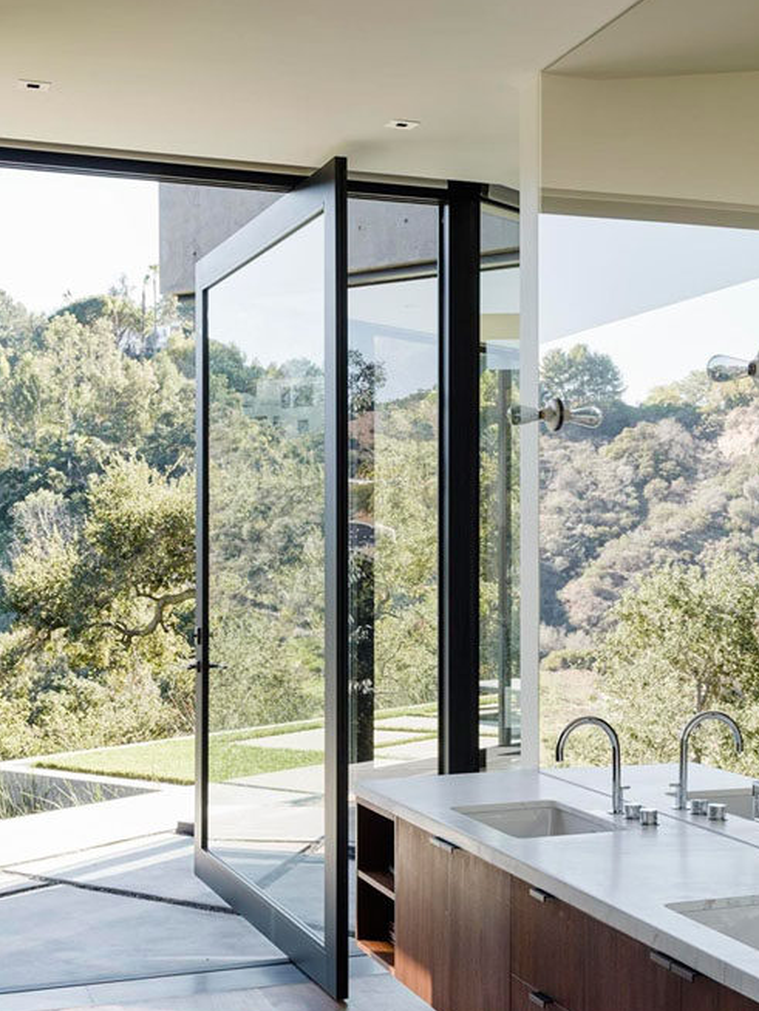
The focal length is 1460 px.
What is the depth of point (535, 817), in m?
3.346
